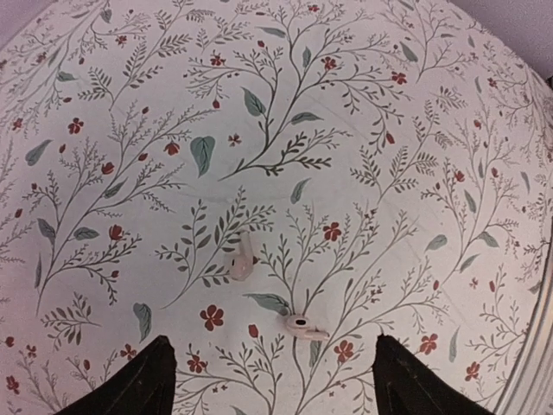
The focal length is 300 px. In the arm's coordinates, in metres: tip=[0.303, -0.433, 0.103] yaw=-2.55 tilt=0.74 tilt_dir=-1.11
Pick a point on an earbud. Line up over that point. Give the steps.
Earbud: pixel (298, 324)
Spot straight below the gripper: (257, 321)
Gap right in the picture ~ 0.028 m
Gap up in the picture ~ -0.003 m
Picture right, in the arm's axes = (cos(yaw), sin(yaw)) = (cos(-2.55), sin(-2.55)) = (-0.830, -0.558)
Picture up, in the arm's axes = (-sin(yaw), cos(yaw)) = (0.558, -0.830)
Move = gap right * picture right + gap up * picture up = 0.028 * (-0.830, -0.558) + (-0.003) * (0.558, -0.830) = (-0.025, -0.013) m
New position = tip + move = (0.303, -0.433) + (-0.025, -0.013) = (0.278, -0.446) m
Length of the move = sqrt((-0.025)**2 + (-0.013)**2) = 0.028 m
Already lined up (within 0.02 m)? 0.028 >= 0.02, so no
